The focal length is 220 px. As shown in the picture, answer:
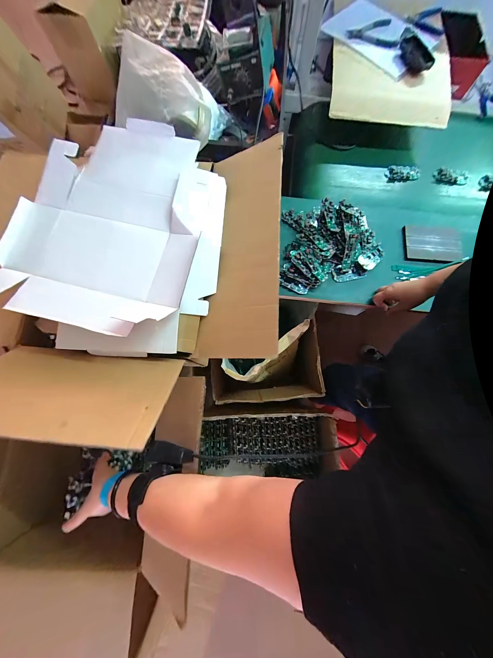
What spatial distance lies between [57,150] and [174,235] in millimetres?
311

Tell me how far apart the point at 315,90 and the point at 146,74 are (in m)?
0.593

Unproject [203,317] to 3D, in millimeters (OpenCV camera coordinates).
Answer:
(-88, -24, 441)

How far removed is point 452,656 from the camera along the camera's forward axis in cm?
9.5

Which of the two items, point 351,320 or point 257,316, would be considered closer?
point 257,316

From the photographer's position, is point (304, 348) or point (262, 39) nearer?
point (262, 39)

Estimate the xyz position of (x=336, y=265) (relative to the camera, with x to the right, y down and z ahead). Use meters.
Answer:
(0.235, -0.165, 0.572)

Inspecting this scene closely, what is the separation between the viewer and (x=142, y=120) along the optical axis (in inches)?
18.46

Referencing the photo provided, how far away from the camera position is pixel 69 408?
1.081 ft

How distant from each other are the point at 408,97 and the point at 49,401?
43.41 inches

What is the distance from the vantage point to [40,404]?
330mm

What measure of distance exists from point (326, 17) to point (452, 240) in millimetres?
725

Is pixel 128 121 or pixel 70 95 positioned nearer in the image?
pixel 128 121

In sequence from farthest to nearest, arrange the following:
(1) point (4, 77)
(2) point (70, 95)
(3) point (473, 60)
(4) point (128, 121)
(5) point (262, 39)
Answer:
(2) point (70, 95) → (1) point (4, 77) → (3) point (473, 60) → (5) point (262, 39) → (4) point (128, 121)

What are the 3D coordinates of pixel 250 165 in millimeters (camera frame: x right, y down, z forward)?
(9, -374, 501)

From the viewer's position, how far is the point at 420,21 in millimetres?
647

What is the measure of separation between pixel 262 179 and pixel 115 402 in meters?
0.540

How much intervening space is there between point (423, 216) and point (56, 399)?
0.949m

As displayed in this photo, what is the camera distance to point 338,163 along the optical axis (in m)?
0.673

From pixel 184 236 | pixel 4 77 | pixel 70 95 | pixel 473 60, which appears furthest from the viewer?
pixel 70 95

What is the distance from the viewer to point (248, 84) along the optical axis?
57.1 cm

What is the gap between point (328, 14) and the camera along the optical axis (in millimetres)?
614

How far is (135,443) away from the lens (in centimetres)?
29.0
